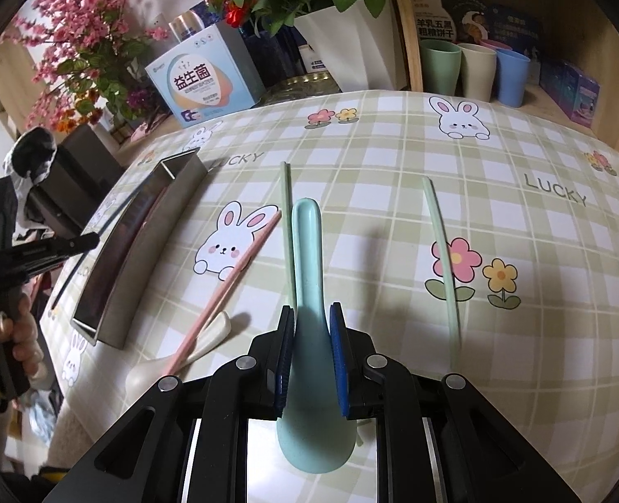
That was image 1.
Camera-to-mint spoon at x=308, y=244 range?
14.0 centimetres
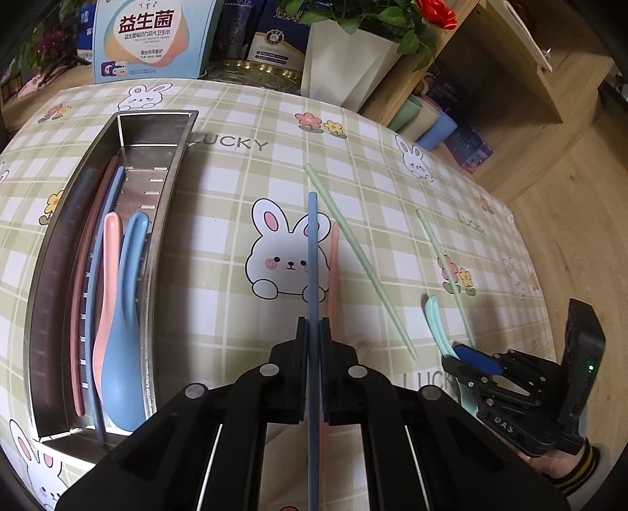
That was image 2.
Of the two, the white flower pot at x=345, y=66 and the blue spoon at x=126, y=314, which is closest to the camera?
the blue spoon
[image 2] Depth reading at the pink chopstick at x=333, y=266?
20.5 centimetres
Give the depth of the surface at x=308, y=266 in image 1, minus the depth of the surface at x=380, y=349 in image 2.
-4.8 centimetres
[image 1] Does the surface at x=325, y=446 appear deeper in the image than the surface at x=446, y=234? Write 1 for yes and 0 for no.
0
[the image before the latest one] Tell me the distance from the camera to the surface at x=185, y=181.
29.7 centimetres
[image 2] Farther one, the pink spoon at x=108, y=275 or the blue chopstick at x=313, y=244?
the blue chopstick
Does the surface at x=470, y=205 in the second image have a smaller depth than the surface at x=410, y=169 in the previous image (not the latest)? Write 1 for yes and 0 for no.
0
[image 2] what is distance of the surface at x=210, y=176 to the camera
20.1 centimetres
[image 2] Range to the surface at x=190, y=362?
12.9 centimetres
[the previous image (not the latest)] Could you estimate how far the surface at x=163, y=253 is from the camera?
26.8 centimetres
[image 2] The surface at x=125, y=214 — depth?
15.2 centimetres
